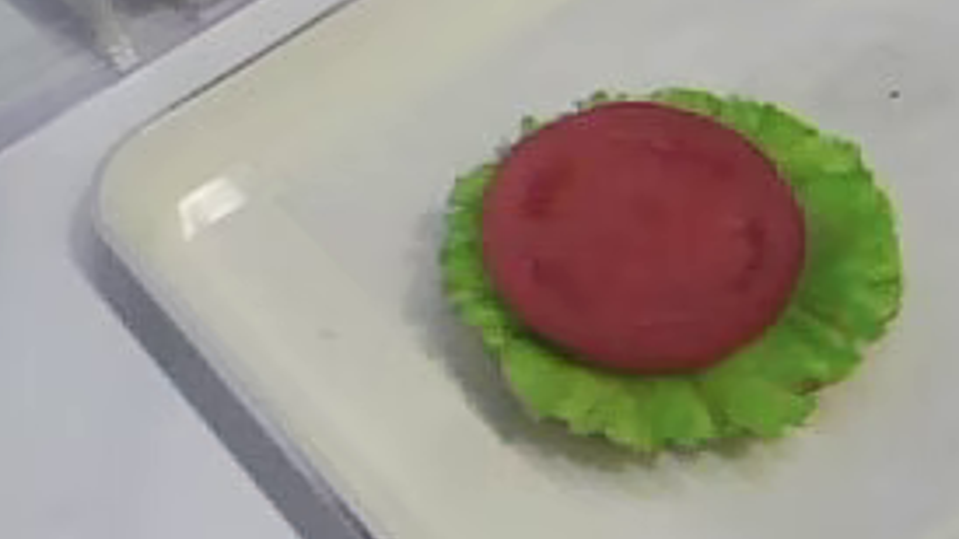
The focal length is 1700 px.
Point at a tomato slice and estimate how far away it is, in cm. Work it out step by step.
Position in the image: (642, 225)
Edges: (500, 166), (782, 307)
Span in the image = sqrt((782 - 500)**2 + (307 - 166)**2) = 315 px
Actual span ~ 8.2 cm
Depth = focal length * actual span / span in the image = 1700 * 8.2 / 315 = 44.3 cm
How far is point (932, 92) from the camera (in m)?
0.48
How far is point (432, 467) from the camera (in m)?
0.43
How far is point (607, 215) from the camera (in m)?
0.44
